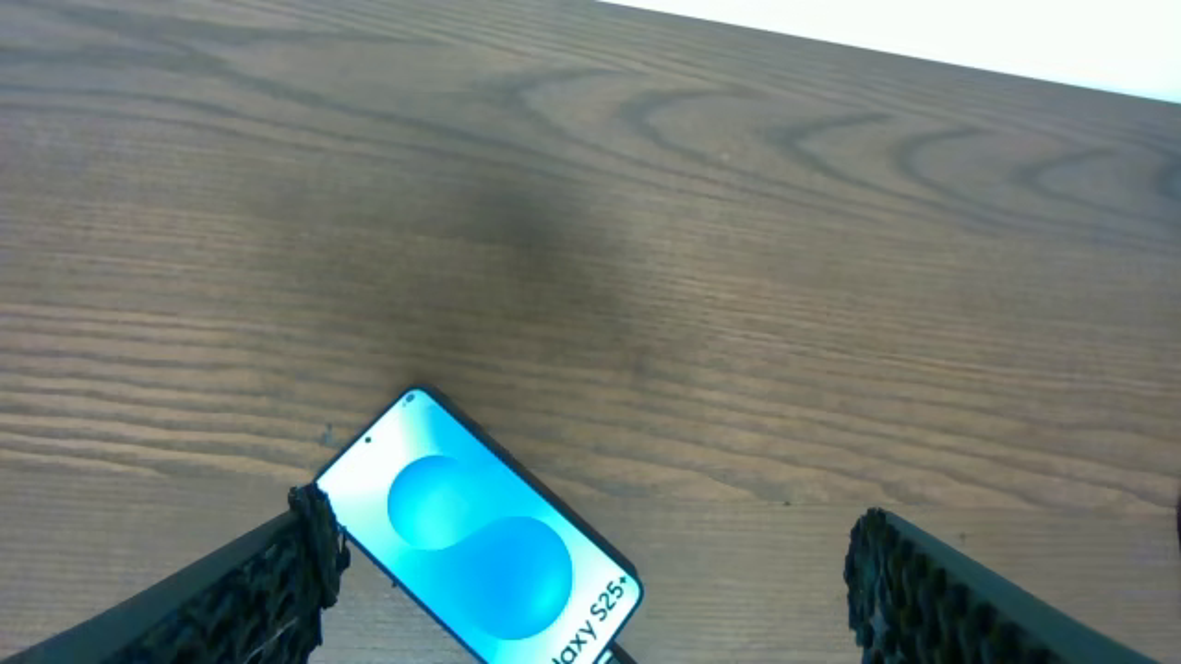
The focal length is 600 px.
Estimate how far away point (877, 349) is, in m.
0.377
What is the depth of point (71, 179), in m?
0.321
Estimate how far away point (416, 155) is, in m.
0.365
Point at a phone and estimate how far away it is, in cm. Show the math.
Pixel: (502, 563)
Edges: (422, 608), (537, 480)
Size in pixels = sqrt((537 - 422)**2 + (608 - 480)**2) = 172 px
Physical size ~ 7.8 cm
Depth = focal length * physical size / size in pixels = 600 * 7.8 / 172 = 27.2 cm
